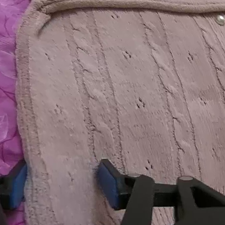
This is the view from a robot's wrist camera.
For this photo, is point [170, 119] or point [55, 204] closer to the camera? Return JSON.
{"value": "point [55, 204]"}
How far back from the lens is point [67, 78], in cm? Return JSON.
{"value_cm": 18.3}
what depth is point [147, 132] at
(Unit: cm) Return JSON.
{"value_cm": 18.3}
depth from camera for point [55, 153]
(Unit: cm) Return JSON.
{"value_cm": 15.3}
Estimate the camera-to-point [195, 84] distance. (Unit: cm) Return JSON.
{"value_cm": 21.5}
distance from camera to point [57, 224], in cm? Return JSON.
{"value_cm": 13.4}
